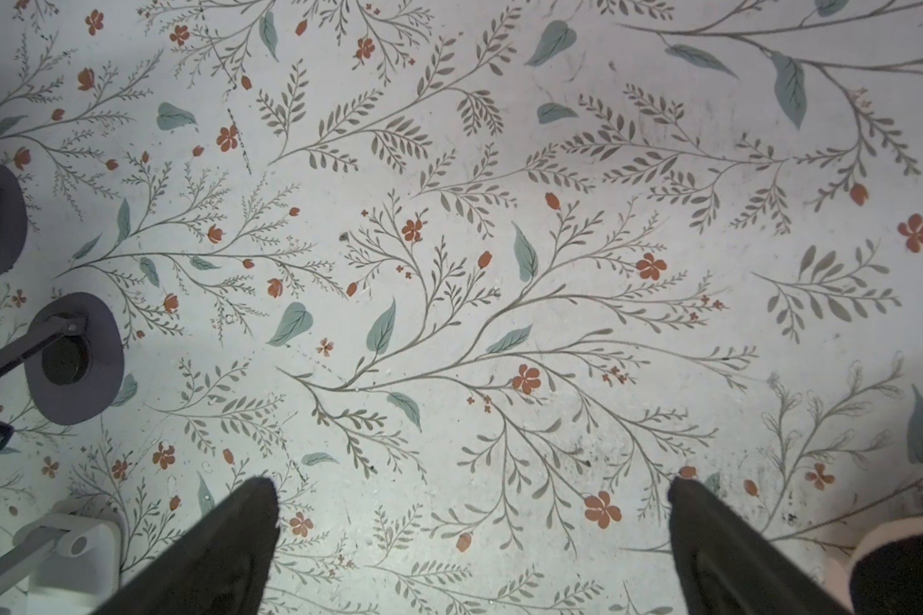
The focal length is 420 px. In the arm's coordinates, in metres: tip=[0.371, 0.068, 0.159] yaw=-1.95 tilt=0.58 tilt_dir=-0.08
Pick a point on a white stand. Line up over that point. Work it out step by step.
White stand: at (66, 551)
Going straight down, the gripper lands at: (519, 382)
Error right in the image ≈ -0.278 m
Error up in the image ≈ -0.099 m
Image right, in the arm's axes = (cos(yaw), sin(yaw)) = (cos(-1.95), sin(-1.95)) = (-0.370, -0.929)
Image up, in the arm's axes = (-sin(yaw), cos(yaw)) = (0.929, -0.370)
Move = error right × image right + error up × image up = -0.278 × (-0.370, -0.929) + (-0.099) × (0.929, -0.370) = (0.011, 0.295) m
Goal = tip + move = (0.371, 0.068) + (0.011, 0.295) = (0.382, 0.363) m
Distance to move = √(0.011² + 0.295²) = 0.295 m
Lined up before moving (within 0.02 m)? 0.295 ≥ 0.02, so no
